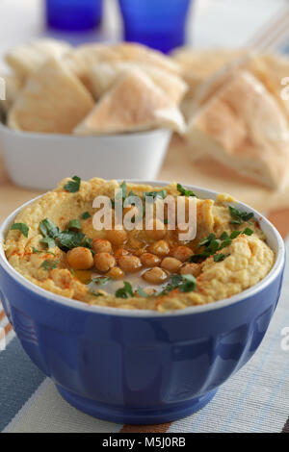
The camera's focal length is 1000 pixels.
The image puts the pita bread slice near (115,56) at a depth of 74.7 centimeters.
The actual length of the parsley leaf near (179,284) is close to 1.8 centimeters.
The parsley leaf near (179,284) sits 46.8 centimeters from the camera.
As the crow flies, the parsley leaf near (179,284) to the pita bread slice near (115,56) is 32.1 centimeters.
